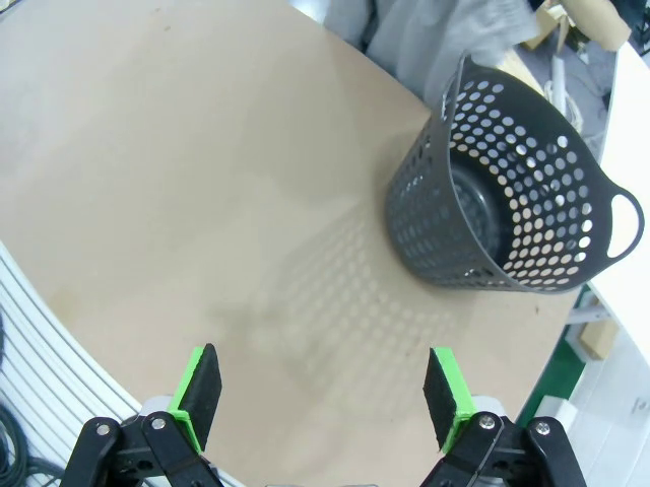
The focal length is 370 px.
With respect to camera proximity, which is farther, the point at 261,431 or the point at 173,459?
the point at 261,431

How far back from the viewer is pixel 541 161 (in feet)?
1.311

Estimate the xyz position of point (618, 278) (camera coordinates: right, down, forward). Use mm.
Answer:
(617, 52, 600)

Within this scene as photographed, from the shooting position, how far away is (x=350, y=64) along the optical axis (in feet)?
1.728

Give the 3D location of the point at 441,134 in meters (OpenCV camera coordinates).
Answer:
(0.099, -0.102, 0.291)

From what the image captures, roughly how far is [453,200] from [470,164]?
238 mm

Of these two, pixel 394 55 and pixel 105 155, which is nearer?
pixel 105 155

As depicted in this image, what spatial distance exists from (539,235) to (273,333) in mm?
364

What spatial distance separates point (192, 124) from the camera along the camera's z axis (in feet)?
1.482

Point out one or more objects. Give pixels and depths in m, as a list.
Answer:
- basket [508,192]: 0.471 m

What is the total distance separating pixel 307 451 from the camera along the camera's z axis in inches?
15.91

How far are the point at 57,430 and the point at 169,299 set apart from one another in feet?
1.177

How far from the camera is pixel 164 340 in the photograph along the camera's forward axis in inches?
15.49

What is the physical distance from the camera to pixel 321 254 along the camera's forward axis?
0.455m

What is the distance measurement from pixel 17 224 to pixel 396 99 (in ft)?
1.918

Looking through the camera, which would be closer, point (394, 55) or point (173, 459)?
point (173, 459)

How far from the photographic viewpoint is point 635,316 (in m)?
0.598

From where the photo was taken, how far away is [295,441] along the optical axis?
15.89 inches
